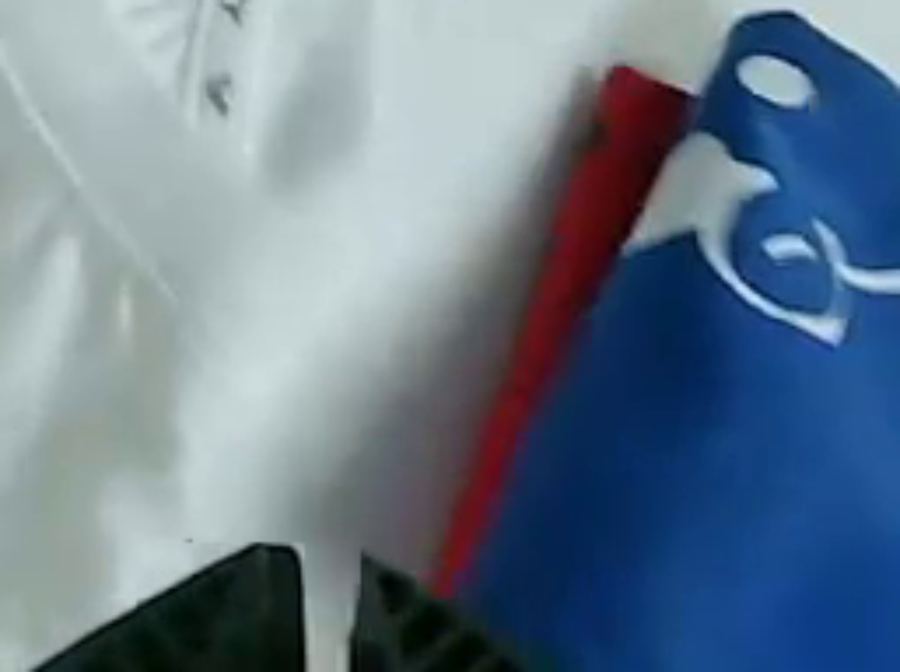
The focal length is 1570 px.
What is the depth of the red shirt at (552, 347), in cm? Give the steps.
True size ≈ 9.1 cm
Endpoints: (471, 568), (652, 76)
Size in pixels = √((652 − 471)² + (568 − 76)²) = 524 px
Distance = focal length × true size / size in pixels = 1570 × 9.1 / 524 = 27.3 cm
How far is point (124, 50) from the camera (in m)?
0.247
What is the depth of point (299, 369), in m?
0.253
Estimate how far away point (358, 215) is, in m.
0.260
